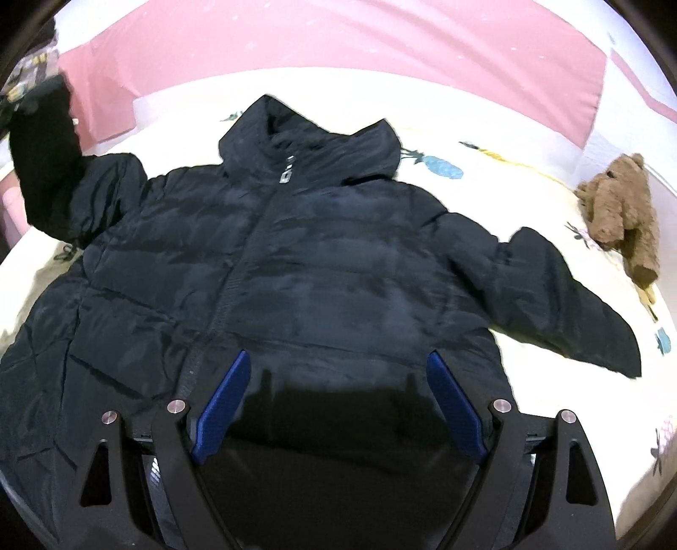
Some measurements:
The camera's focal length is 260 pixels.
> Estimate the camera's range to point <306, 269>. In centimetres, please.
23.1 cm
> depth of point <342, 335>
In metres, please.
0.190 m
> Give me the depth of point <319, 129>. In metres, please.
0.461 m
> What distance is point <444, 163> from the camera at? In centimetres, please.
53.9 cm
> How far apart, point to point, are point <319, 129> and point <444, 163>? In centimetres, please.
30.5 cm
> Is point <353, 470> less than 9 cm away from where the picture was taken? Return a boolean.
false
